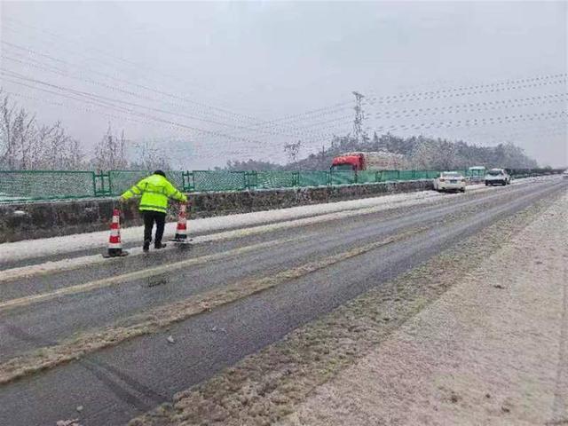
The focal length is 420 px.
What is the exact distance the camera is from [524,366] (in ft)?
11.5

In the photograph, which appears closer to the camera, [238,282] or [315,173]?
[238,282]

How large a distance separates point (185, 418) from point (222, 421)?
0.25m

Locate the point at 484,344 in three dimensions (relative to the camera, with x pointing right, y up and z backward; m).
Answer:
(1.89, -1.24, -3.94)

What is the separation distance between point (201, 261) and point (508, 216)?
37.4 ft

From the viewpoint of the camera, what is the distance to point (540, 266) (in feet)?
22.9

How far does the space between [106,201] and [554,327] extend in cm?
1248

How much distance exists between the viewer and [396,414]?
2.77 m

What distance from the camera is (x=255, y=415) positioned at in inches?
109

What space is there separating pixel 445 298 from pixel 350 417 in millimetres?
3000

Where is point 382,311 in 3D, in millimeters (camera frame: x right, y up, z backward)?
(1133, -1133, -4777)

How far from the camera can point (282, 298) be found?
5418mm

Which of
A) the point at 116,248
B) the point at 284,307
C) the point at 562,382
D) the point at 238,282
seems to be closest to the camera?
the point at 562,382

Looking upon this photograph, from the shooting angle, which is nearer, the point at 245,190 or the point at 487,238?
the point at 487,238

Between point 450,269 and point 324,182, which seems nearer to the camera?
point 450,269

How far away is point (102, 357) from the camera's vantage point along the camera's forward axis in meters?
3.70

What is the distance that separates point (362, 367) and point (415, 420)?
0.73m

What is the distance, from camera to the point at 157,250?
29.9 ft

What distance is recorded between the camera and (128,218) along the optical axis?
14.1m

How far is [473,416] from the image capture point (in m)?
2.77

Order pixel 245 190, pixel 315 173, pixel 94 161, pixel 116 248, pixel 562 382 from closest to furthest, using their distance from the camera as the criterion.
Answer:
pixel 562 382
pixel 116 248
pixel 245 190
pixel 315 173
pixel 94 161

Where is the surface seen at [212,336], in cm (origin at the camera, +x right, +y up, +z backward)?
(-71, -123, -416)

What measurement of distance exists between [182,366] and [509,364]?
2774mm
